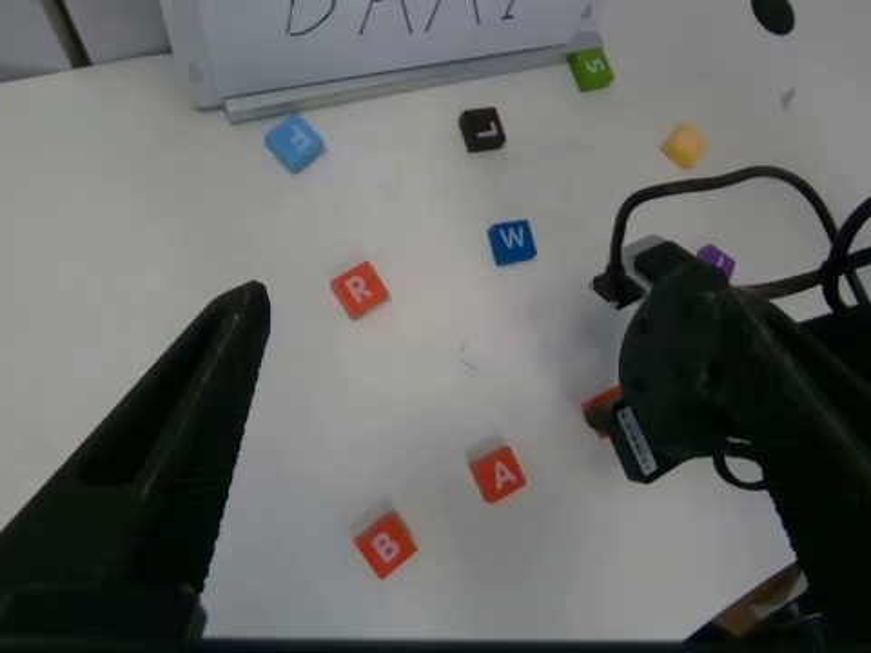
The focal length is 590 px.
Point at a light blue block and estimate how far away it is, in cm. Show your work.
Location: (293, 140)
Endpoints: (279, 124), (311, 163)
Size in the image = sqrt((311 - 279)^2 + (163 - 124)^2) = 50 px
Actual size ≈ 3.5 cm
Depth = focal length * actual size / size in the image = 590 * 3.5 / 50 = 41.3 cm
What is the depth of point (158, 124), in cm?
40.4
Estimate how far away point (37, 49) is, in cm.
37.2
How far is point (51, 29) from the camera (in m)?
0.364
